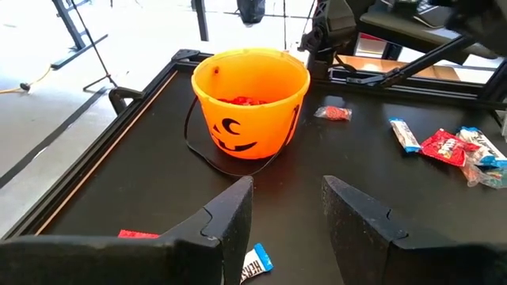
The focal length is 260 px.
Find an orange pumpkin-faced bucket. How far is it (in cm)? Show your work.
Location: (257, 74)
Edges: (250, 49), (250, 158)
Apparent size = 158 − 49 = 109 px
Actual size ≈ 19.3 cm
Distance = focal length × actual size / apparent size = 260 × 19.3 / 109 = 46.0 cm
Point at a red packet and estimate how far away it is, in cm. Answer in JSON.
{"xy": [444, 146], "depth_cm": 44.1}
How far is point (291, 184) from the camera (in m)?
0.411
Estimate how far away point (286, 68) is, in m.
0.436
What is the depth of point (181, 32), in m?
2.852
